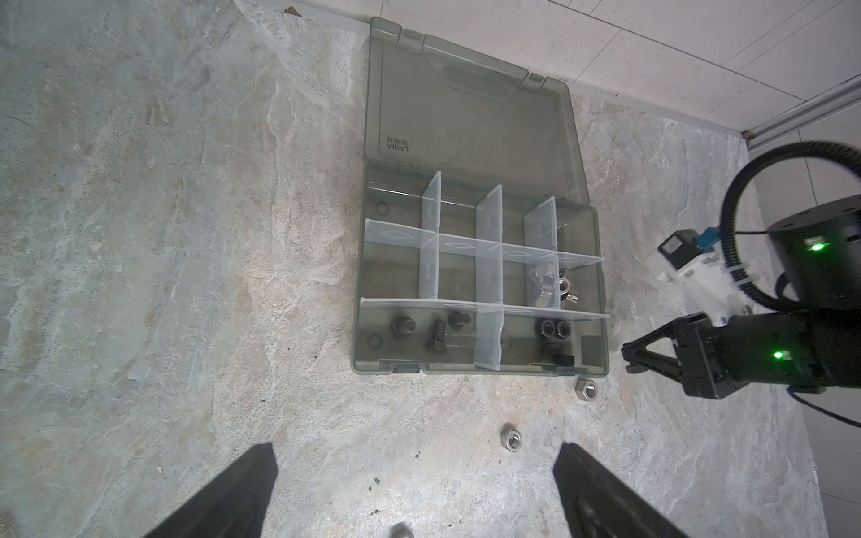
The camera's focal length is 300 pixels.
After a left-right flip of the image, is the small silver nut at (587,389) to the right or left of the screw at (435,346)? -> left
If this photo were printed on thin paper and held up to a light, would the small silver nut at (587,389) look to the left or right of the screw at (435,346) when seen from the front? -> right
